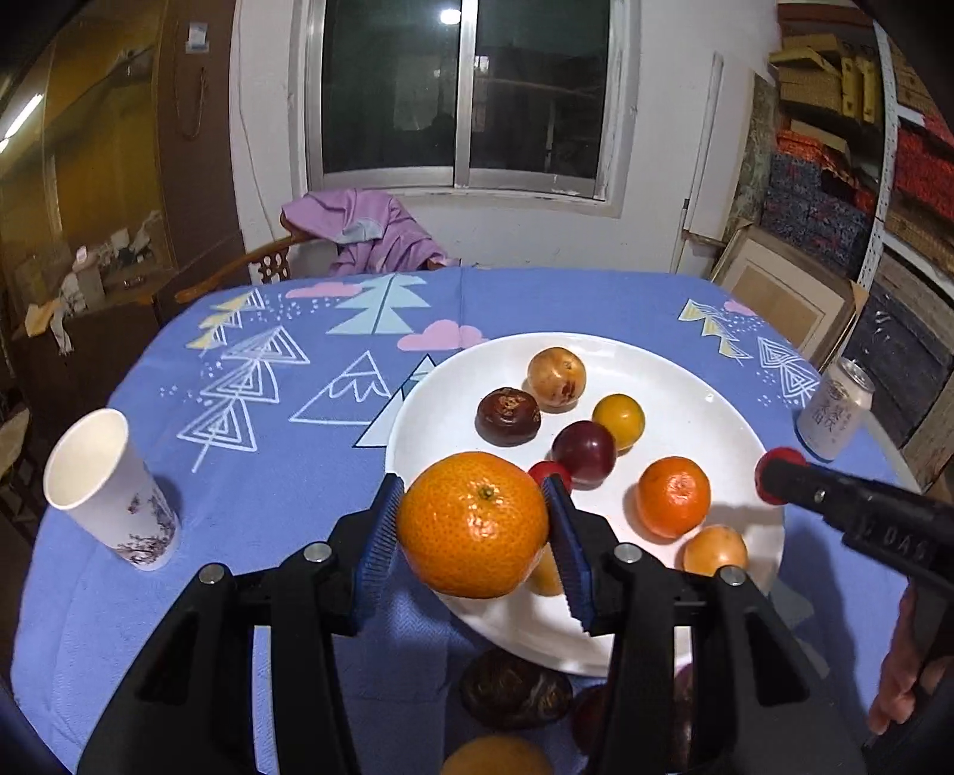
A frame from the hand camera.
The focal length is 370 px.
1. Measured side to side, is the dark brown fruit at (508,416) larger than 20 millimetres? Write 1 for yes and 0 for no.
1
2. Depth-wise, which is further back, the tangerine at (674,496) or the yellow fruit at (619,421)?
the yellow fruit
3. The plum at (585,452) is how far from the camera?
about 19.7 centimetres
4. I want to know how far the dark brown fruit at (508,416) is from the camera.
about 23.0 centimetres
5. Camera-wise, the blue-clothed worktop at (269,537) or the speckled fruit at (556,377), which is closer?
the blue-clothed worktop
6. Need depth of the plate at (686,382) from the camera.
about 26.4 centimetres
